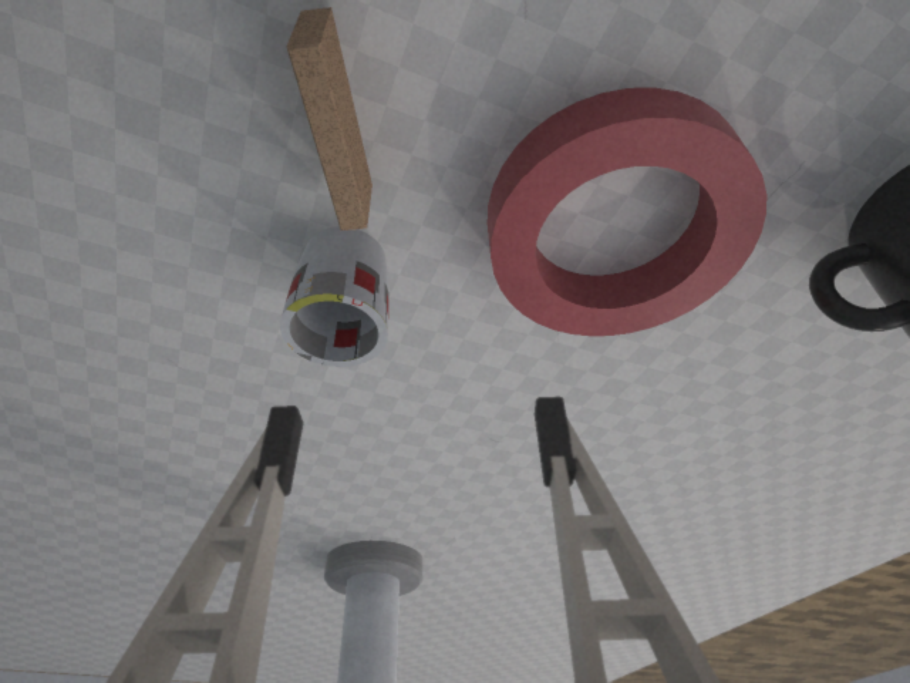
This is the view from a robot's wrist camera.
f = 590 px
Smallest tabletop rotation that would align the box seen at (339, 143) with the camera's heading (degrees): 4
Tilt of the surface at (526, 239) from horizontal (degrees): 0
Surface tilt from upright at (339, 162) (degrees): 89
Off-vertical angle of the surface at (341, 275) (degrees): 2
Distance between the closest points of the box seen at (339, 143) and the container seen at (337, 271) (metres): 0.019
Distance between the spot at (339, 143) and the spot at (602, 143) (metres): 0.095
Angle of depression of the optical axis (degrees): 42
